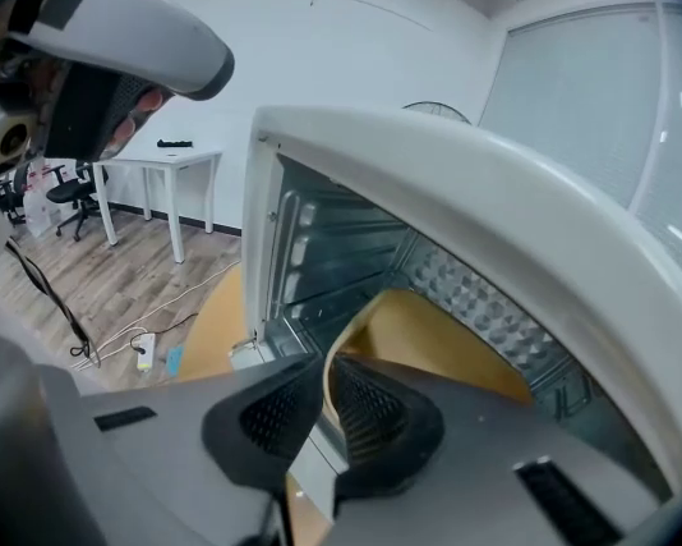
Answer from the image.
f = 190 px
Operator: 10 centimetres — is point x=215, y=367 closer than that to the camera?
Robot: No.
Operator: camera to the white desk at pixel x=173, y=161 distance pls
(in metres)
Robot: 0.773
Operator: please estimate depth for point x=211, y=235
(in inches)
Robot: 59.0
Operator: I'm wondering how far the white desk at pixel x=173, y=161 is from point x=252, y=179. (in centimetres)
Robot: 125.2
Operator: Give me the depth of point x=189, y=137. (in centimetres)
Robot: 108.2
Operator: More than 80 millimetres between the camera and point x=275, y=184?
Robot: Yes.
